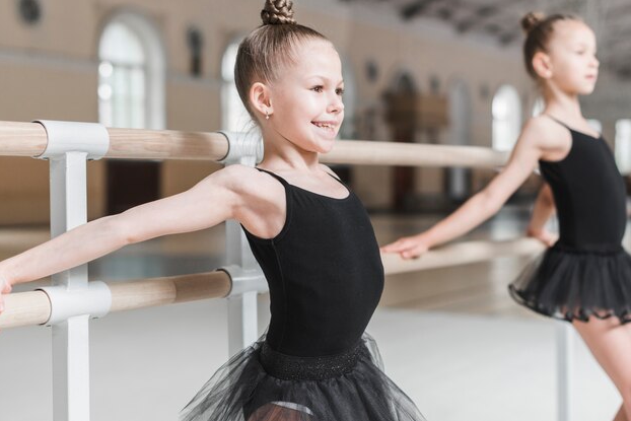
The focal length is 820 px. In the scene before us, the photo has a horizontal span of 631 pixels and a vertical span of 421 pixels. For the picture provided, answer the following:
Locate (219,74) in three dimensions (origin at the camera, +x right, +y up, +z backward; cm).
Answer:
(-109, 154, -933)

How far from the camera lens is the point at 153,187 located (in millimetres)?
7793

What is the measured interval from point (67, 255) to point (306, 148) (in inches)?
12.4

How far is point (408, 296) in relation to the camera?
504cm

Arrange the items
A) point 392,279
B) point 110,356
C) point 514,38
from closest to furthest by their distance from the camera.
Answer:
point 110,356, point 392,279, point 514,38

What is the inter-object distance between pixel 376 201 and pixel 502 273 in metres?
1.94

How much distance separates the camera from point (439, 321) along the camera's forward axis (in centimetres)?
405

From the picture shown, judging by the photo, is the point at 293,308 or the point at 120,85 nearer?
the point at 293,308

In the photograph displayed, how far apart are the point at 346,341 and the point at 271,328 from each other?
0.31 ft

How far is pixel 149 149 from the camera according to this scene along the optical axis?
3.32 ft

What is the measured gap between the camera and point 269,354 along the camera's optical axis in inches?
39.4

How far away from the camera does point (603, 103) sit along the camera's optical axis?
6.68 metres

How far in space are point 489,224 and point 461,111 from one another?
4.09 ft

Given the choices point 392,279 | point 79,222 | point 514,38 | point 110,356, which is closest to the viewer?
point 79,222

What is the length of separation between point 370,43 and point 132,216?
295 inches

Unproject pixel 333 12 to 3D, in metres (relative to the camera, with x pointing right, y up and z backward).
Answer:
(0.17, 1.84, -7.65)

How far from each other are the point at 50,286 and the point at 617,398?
2.02 metres

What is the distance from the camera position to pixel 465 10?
7889 mm

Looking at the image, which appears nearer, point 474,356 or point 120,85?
point 474,356

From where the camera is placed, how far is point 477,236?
7102 mm

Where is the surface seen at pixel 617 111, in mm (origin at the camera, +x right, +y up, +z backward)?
(2441, 804, -6652)

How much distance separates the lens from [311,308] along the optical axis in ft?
3.21

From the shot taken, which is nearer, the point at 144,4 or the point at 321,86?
the point at 321,86
